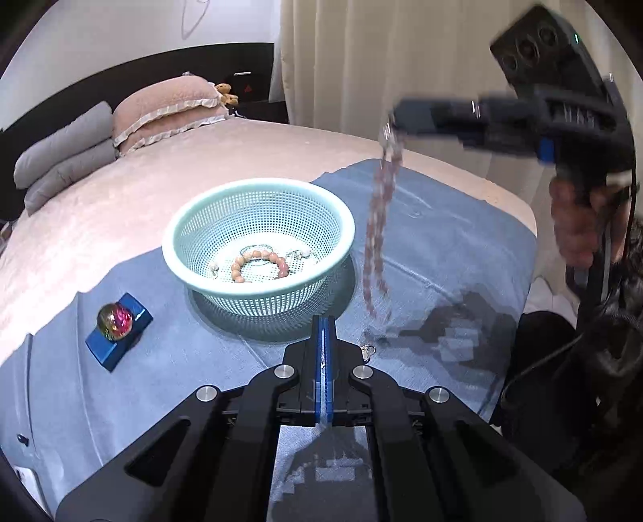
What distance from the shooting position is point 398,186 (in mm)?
475

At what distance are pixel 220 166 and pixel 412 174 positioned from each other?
0.474m

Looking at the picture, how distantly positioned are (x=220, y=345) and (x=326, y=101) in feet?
5.109

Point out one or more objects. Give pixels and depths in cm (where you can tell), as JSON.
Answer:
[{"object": "pink bead necklace", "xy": [378, 233]}, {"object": "mint green mesh basket", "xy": [256, 208]}, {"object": "iridescent glass ball", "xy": [115, 317]}, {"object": "small ring", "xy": [369, 351]}, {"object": "blue cloth", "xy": [441, 257], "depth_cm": 32.4}, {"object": "orange bead bracelet", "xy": [259, 267]}]

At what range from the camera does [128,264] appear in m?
0.281

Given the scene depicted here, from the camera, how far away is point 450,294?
27.3cm

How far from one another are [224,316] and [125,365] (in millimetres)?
130

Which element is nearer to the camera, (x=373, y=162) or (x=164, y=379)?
(x=164, y=379)

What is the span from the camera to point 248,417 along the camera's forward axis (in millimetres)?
60

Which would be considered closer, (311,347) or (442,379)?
(311,347)

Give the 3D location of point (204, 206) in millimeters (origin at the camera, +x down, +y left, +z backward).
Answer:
(-71, 143, -281)

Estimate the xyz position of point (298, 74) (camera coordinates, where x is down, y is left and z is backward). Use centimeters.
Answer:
(-125.4, 13.9, -128.9)

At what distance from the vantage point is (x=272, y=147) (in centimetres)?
67.8

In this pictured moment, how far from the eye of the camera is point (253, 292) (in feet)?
0.582

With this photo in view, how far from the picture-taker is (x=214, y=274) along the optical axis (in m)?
0.274

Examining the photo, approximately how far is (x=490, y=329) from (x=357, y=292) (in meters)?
0.170

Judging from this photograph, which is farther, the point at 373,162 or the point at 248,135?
the point at 248,135

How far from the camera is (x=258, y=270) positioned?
0.283 metres
